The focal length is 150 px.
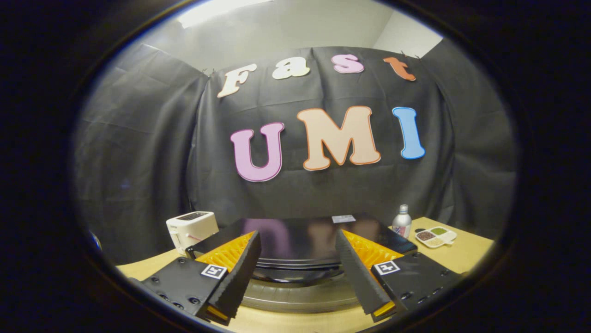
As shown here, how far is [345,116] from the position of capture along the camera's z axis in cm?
61.8

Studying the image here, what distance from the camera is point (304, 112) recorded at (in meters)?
0.650

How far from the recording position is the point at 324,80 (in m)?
0.657

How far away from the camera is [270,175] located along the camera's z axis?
0.672 m

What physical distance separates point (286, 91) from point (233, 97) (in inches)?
13.98

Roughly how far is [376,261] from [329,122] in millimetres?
644

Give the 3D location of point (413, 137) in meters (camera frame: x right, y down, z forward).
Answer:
(0.561, -0.196, 0.566)

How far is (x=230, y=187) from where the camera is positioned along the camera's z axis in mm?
719

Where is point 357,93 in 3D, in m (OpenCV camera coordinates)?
(0.291, -0.453, 0.620)

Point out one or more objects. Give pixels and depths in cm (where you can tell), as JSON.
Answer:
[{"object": "small bottle", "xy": [402, 221], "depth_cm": 34.6}, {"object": "wooden table", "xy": [461, 254]}, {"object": "white dish", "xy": [436, 237]}, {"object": "toaster oven", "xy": [299, 240]}, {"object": "white toaster", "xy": [191, 229], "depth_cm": 40.5}]

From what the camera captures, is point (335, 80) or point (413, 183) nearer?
point (413, 183)

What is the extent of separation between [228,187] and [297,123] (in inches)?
19.66

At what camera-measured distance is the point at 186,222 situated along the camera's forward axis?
41.2 centimetres

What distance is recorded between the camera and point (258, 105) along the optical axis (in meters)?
0.715

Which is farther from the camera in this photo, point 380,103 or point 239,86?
point 239,86

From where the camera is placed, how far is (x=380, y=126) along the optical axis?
1.950 feet

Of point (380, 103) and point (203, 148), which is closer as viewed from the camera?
point (380, 103)

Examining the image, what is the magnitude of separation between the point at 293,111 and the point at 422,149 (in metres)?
0.682
